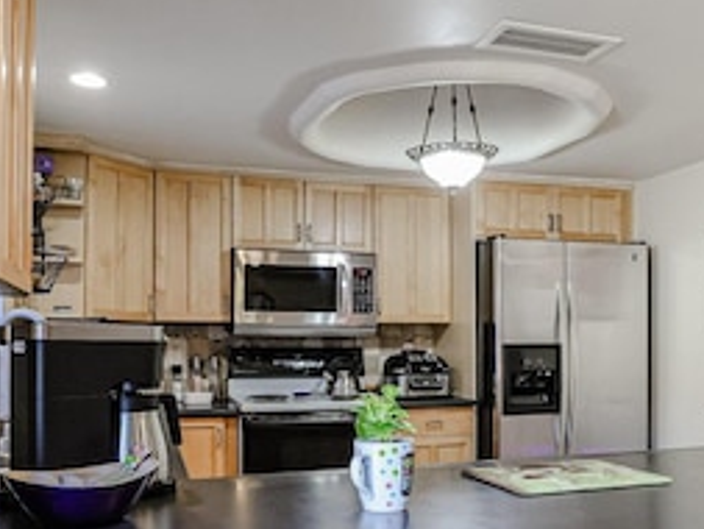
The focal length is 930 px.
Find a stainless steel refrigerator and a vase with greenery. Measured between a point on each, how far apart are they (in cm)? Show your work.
Stainless steel refrigerator: pixel (563, 346), depth ~ 456.5 cm
Vase with greenery: pixel (382, 452), depth ~ 179.2 cm
Gap in the image plane ~ 83.7 cm
Depth gap = 456.5 - 179.2 = 277.3 cm
Straight-line distance = sqrt(gap in the image plane**2 + depth gap**2) = sqrt(83.7**2 + 277.3**2) = 289.7 cm
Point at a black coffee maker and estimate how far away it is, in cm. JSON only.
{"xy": [68, 388], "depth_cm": 188.8}
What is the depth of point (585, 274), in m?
4.601
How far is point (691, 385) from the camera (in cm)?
456.1
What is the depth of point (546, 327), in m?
4.558
